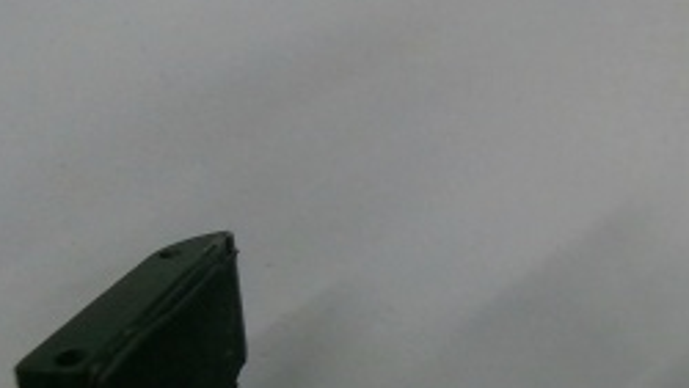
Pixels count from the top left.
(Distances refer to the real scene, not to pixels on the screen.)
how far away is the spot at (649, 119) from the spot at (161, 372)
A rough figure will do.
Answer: 12 cm
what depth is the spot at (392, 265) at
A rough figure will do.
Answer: 12 cm
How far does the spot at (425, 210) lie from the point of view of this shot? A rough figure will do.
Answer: 13 cm
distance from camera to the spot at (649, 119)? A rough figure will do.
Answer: 14 cm
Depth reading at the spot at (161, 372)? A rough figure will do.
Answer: 7 cm
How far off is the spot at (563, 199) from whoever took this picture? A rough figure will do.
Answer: 13 cm
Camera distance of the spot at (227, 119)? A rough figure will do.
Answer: 15 cm
